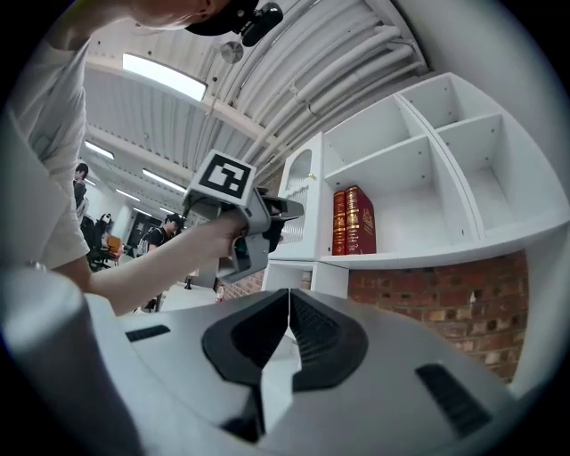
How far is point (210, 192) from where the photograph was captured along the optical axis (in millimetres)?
132

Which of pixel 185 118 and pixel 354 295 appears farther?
pixel 185 118

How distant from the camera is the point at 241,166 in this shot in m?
0.162

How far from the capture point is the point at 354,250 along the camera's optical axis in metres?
0.392

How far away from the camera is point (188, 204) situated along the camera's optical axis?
0.506 ft

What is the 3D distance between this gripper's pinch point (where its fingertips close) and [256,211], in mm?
95

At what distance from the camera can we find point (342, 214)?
47.5 centimetres

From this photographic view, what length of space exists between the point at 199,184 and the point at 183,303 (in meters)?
1.415

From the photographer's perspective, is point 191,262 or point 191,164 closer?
point 191,262

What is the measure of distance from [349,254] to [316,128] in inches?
51.95

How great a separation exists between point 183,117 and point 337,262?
8.633 feet

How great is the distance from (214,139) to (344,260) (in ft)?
8.177

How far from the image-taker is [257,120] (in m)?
1.483

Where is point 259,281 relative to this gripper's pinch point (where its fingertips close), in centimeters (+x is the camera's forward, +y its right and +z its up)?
(107.4, -26.0, -46.9)

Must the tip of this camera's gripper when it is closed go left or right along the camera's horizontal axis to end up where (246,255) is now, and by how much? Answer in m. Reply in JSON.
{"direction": "left", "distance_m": 0.049}

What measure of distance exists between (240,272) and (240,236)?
48mm

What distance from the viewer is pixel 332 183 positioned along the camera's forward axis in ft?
1.708

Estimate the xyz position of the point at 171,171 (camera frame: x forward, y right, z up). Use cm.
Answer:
(240.7, -269.3, 124.7)

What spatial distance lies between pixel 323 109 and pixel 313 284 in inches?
53.94

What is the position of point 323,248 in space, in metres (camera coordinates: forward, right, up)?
(0.432, 0.116, -0.077)

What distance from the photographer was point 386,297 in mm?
434

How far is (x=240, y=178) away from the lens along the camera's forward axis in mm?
156

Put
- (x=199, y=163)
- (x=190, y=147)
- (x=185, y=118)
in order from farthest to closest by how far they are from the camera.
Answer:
(x=199, y=163), (x=190, y=147), (x=185, y=118)

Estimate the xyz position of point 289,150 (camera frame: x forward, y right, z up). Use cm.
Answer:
(147.0, 0.6, 89.1)

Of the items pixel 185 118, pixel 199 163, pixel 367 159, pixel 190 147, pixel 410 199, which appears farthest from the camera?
pixel 199 163

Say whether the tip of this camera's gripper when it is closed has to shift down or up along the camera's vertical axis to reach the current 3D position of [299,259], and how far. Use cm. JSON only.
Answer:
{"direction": "down", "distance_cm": 6.5}

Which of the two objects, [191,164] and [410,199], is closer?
[410,199]
